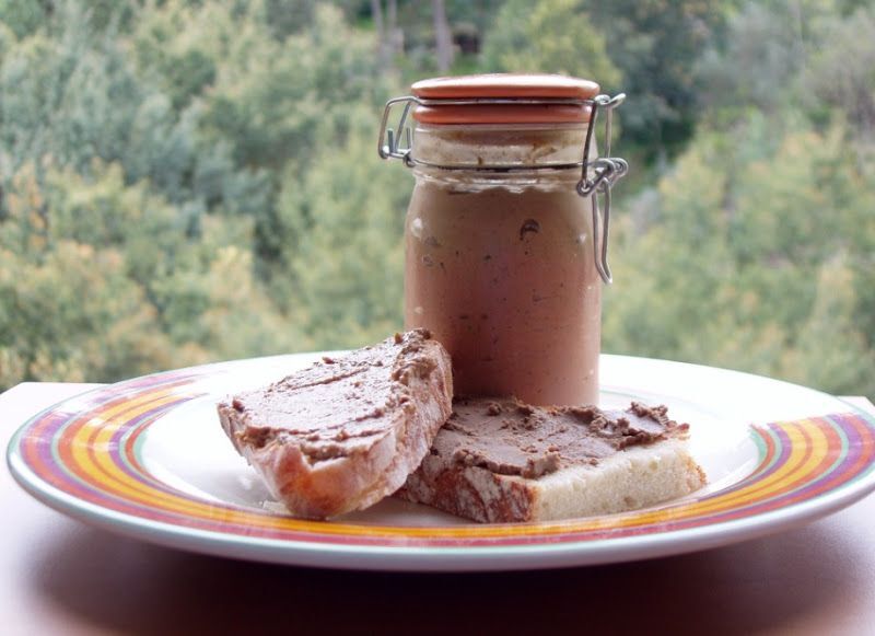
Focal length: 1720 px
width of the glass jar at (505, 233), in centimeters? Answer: Around 6.7 cm, I'd say.
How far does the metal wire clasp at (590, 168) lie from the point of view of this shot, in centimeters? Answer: The camera is 60.4 cm from the metal wire clasp at (590, 168).
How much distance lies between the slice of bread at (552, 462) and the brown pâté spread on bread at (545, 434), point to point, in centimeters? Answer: Estimated: 3.2 cm.
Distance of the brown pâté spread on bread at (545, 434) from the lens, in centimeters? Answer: The depth is 55.1 cm.
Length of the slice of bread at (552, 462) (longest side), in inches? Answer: Maybe 3.5 in.
